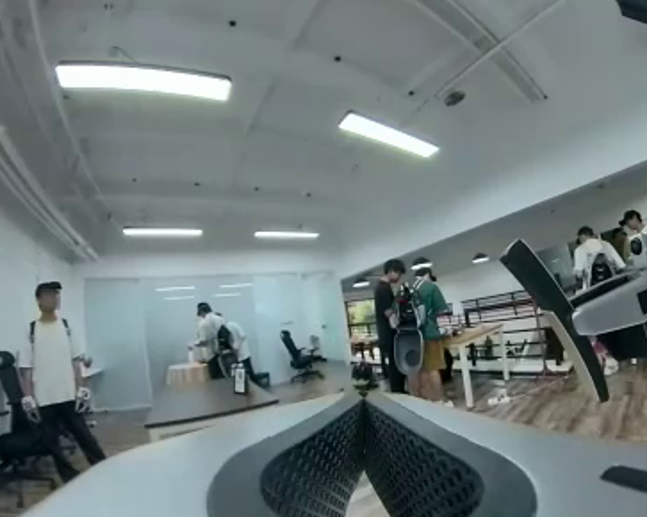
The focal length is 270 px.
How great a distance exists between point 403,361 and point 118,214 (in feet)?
18.817

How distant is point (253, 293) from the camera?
5.936 metres

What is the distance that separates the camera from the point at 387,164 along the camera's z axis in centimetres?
468.1

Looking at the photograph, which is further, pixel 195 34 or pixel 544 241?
pixel 544 241

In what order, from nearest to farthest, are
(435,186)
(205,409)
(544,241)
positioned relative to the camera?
(205,409) → (435,186) → (544,241)

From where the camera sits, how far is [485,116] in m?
3.216

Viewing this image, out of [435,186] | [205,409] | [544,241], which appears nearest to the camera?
[205,409]

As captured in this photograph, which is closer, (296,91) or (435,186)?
(296,91)

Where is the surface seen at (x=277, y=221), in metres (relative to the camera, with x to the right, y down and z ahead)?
(-1.122, -0.876, 6.500)

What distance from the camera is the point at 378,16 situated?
1.961 m

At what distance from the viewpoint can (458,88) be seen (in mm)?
2729

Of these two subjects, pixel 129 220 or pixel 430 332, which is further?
pixel 129 220

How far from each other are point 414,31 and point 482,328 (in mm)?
3519

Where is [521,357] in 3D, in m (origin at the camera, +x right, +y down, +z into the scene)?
(3.011, 1.557, 3.346)

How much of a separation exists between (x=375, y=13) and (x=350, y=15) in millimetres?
227

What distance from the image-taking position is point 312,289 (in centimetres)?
654.7

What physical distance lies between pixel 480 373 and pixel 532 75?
4.225m

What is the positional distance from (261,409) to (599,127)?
4485mm

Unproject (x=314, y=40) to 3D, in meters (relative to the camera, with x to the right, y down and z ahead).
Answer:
(-0.151, -2.121, 2.231)

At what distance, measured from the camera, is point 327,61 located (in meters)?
2.503

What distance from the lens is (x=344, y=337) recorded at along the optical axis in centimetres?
604.5

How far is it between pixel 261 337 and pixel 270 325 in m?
0.336

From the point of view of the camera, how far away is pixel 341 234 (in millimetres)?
6682
